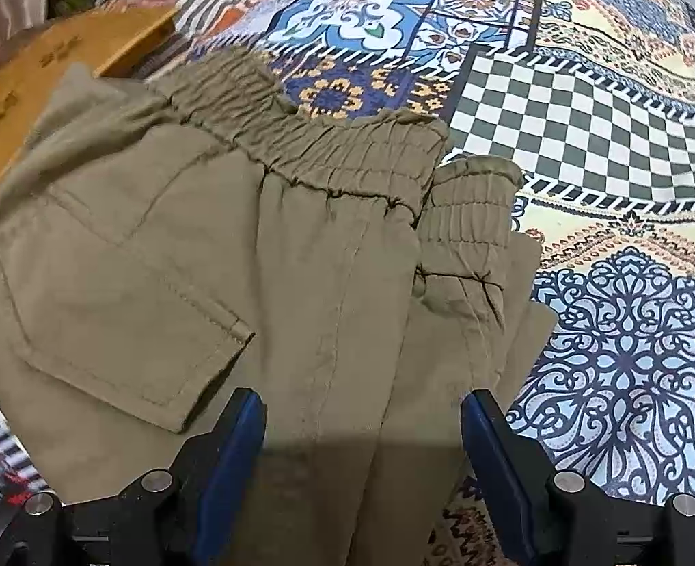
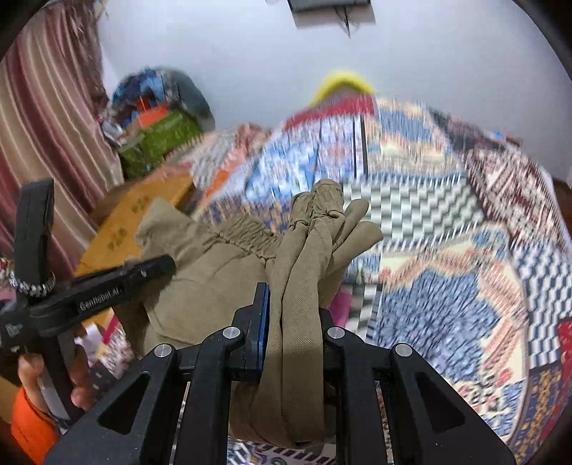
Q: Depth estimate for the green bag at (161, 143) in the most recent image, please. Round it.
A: 1.07 m
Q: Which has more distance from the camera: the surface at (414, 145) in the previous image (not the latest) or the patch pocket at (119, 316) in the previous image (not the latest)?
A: The surface at (414, 145) in the previous image (not the latest)
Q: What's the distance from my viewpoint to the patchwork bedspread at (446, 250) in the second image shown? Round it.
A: 0.19 m
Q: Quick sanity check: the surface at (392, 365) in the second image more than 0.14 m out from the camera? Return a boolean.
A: False
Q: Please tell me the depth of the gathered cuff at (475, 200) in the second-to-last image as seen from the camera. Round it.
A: 0.15 m
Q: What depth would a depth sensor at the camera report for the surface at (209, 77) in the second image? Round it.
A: 1.07 m
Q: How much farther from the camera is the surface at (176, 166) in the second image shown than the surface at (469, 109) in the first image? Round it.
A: 0.48 m
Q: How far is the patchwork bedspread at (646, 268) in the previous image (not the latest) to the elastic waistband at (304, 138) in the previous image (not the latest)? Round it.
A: 0.16 m
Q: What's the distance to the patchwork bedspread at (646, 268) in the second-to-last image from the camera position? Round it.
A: 0.15 m
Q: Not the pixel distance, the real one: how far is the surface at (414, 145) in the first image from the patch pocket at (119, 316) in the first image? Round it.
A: 0.13 m
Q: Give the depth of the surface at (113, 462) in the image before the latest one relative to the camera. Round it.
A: 0.11 m
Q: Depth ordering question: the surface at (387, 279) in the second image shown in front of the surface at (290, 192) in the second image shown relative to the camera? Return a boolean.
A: True
